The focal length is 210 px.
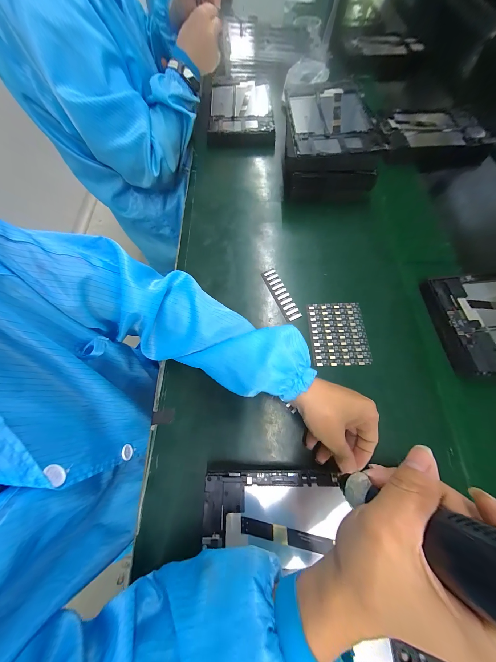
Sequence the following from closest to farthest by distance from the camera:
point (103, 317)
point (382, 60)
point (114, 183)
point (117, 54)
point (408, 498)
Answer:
1. point (408, 498)
2. point (103, 317)
3. point (117, 54)
4. point (114, 183)
5. point (382, 60)

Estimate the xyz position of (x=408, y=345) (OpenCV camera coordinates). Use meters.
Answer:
(0.249, 0.023, 0.323)

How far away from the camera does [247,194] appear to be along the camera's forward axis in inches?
16.76

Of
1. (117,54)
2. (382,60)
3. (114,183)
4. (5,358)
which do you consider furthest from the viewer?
(382,60)

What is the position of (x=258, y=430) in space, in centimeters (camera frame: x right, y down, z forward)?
(1.4, 12.9, 27.1)

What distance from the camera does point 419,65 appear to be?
2.131 feet

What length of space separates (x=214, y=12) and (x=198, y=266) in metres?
0.483

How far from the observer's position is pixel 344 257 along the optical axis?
36.7 centimetres

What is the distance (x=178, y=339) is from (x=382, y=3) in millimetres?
2477

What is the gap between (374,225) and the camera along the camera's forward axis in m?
0.429

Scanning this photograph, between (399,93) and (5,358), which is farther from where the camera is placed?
(399,93)

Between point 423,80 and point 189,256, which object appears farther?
point 423,80

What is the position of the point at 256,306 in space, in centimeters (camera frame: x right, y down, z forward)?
(1.4, -3.9, 33.6)

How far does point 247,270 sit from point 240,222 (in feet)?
0.375

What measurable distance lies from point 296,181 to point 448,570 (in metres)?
0.469

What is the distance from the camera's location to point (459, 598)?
0.315 feet

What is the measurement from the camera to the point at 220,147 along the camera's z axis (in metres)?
0.473

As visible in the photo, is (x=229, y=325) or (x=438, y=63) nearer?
(x=229, y=325)

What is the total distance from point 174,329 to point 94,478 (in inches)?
6.94

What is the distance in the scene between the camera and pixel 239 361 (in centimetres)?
21.6

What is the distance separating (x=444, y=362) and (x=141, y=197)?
73.2 centimetres

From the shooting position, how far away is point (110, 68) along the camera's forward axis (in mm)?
342

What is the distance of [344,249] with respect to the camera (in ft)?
1.222
